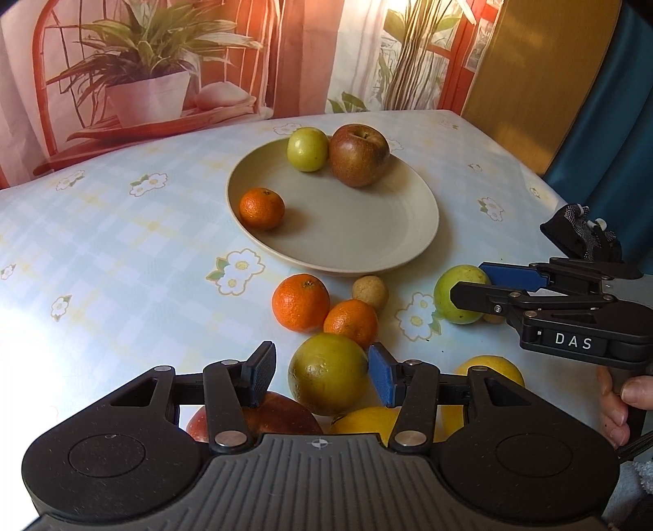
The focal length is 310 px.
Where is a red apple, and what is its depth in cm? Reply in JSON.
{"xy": [269, 417], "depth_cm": 12.3}
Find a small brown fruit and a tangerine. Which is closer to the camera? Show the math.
Small brown fruit: at (370, 291), depth ≈ 20.9 cm
Tangerine: at (261, 207), depth ≈ 23.3 cm
Compare the depths: 20.9 < 23.3
Closer to the camera: small brown fruit
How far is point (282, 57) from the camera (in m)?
0.417
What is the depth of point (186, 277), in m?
0.224
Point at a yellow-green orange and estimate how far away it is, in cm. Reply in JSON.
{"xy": [329, 374], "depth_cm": 15.0}
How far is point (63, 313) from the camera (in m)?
0.185
